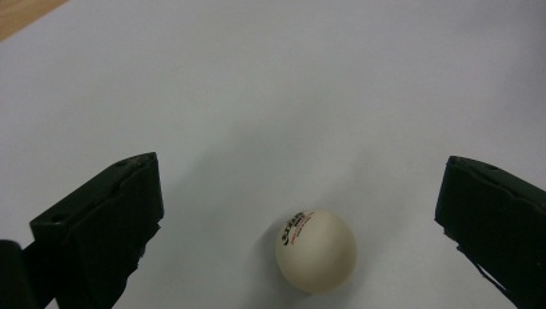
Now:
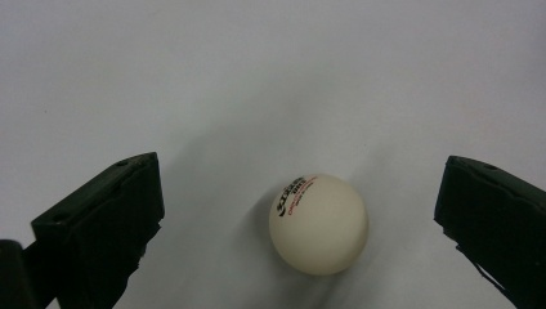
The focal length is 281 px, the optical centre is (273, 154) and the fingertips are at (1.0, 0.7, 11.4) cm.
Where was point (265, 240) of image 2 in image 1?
[273, 266]
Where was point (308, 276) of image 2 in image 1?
[309, 295]
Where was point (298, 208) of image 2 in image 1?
[299, 238]
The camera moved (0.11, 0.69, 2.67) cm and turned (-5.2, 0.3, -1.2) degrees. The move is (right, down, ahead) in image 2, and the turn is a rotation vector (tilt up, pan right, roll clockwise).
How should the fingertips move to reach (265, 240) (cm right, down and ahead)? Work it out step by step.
In image 1: (273, 266)
Lens distortion: small
Corrected for the turn = (273, 266) rotated by (5.2, -0.3, 1.2) degrees = (270, 237)
Disparity in x = 270 - 265 = 5 px, too small to triangulate
Depth ~ 13.2 cm
Right of the camera = (x - centre x) * depth / focal length = (265 - 273) * 13.2 / 281 = -0.4 cm
Down from the camera = (y - centre y) * depth / focal length = (240 - 154) * 13.2 / 281 = 4.0 cm
From the fingertips = (right, down, depth) - fingertips = (-0.4, 4.0, 13.2) - (1.0, 0.7, 11.4) = (-1.4, 3.3, 1.8) cm
Between the fingers? no
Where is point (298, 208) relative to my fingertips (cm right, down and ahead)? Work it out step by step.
In image 1: (299, 238)
Lens distortion: small
Corrected for the turn = (299, 238) rotated by (5.2, -0.3, 1.2) degrees = (295, 211)
Disparity in x = 295 - 298 = -3 px, too small to triangulate
Depth ~ 10.1 cm
Right of the camera = (x - centre x) * depth / focal length = (298 - 273) * 10.1 / 281 = 0.9 cm
Down from the camera = (y - centre y) * depth / focal length = (208 - 154) * 10.1 / 281 = 1.9 cm
From the fingertips = (right, down, depth) - fingertips = (0.9, 1.9, 10.1) - (1.0, 0.7, 11.4) = (-0.1, 1.2, -1.3) cm
Between the fingers? yes
